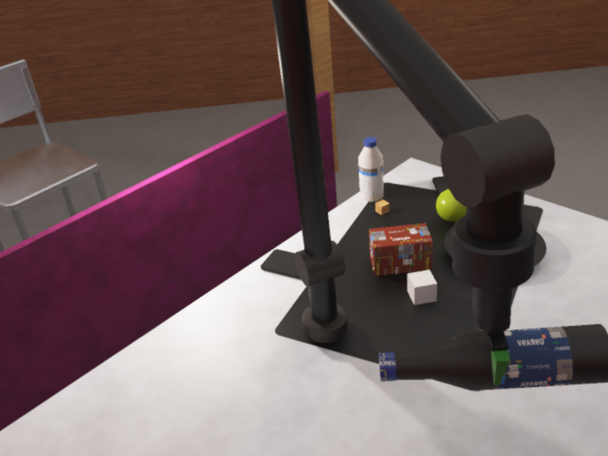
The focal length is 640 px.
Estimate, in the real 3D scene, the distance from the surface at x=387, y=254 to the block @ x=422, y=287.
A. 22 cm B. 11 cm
B.
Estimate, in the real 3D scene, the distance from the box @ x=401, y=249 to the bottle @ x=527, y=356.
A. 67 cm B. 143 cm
A.
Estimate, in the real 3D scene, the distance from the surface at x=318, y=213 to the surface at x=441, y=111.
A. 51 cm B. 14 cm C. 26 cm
A.
